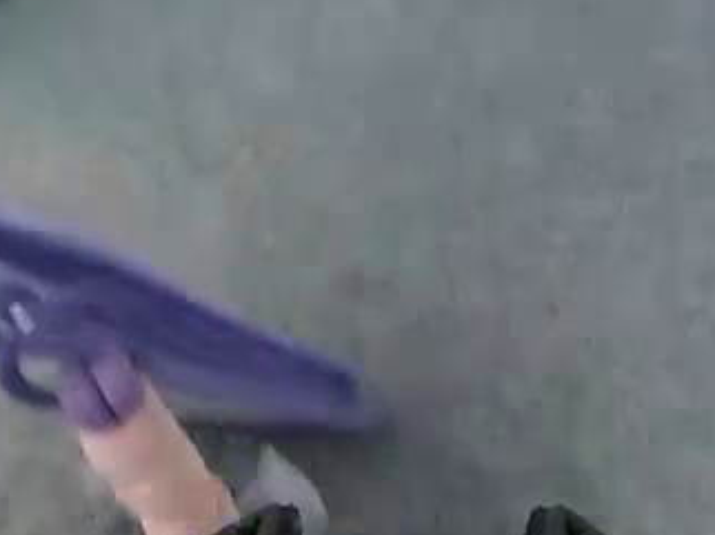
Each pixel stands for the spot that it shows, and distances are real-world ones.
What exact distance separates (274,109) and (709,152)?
0.18m

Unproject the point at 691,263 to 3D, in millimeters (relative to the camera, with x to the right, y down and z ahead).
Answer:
(114, -2, 338)

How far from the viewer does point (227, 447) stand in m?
0.32

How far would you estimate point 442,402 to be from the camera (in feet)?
1.04

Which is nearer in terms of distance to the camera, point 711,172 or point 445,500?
point 445,500

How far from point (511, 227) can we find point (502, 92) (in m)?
0.08

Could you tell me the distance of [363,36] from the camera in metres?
0.46

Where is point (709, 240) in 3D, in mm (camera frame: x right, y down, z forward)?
(121, -9, 343)

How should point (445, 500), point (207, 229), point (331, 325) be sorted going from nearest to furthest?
1. point (445, 500)
2. point (331, 325)
3. point (207, 229)

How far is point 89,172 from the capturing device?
42.5 cm

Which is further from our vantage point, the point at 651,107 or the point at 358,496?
the point at 651,107

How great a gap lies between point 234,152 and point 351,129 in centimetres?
4.9

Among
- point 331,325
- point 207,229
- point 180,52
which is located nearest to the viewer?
point 331,325

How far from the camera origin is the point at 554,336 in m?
0.33

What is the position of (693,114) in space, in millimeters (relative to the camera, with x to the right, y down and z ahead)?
(129, -59, 386)

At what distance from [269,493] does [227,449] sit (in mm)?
23

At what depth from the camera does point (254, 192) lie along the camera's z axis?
400 millimetres

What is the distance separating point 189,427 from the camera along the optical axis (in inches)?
12.92

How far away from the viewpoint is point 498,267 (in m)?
0.35

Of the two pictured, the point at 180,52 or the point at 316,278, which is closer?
the point at 316,278

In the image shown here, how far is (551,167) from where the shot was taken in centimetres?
38.0

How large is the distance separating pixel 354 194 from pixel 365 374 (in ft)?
0.28
